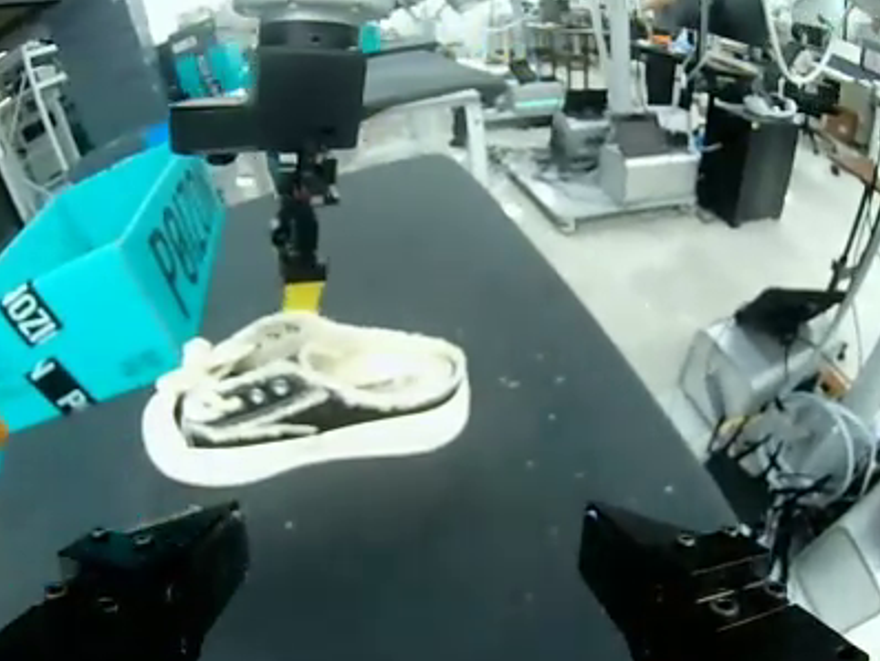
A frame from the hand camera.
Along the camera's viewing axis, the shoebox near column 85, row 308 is 35.7 centimeters out.
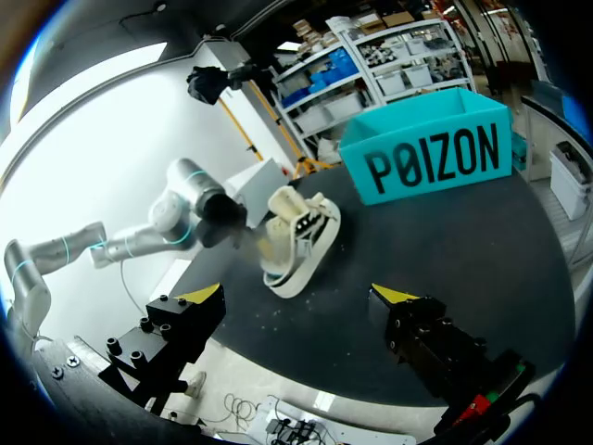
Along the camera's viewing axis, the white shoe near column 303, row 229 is 38.0 centimeters out.
